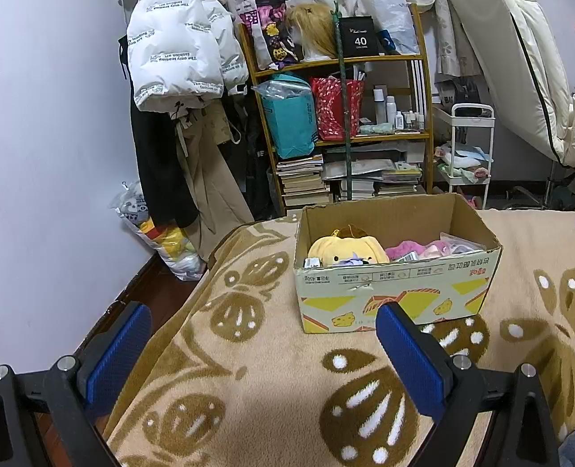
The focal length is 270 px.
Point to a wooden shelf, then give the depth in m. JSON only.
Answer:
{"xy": [382, 138], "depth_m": 0.999}

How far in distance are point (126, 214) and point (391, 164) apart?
109.5cm

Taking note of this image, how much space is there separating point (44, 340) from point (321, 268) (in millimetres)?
1014

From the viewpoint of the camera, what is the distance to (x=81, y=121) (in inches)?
30.45

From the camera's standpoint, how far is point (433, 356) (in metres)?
0.070

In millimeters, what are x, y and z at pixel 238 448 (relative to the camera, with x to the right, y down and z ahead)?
(-45, 228, 222)

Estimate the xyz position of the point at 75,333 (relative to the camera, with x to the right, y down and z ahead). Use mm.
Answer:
(-800, 396, 771)

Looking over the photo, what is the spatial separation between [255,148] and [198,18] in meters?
0.631

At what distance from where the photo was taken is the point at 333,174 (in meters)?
1.118

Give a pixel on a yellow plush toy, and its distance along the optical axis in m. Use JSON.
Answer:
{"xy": [348, 249], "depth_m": 0.369}

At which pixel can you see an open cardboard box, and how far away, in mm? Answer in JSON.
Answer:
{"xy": [396, 291], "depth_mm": 278}

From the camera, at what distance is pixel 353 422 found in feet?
0.757

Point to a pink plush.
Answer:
(406, 249)

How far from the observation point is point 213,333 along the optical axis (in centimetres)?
37.8

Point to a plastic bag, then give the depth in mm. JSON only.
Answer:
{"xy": [161, 239], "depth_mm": 1038}

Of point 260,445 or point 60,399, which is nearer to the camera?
point 60,399

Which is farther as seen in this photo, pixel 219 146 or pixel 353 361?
pixel 219 146

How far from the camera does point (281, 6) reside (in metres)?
0.765

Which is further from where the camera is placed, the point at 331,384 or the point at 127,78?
the point at 127,78

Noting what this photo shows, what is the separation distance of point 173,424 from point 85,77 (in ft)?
3.931

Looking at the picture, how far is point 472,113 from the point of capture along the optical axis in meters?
0.748

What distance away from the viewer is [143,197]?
96.7 cm

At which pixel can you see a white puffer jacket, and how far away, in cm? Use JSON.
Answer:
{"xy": [178, 38], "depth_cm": 58.7}
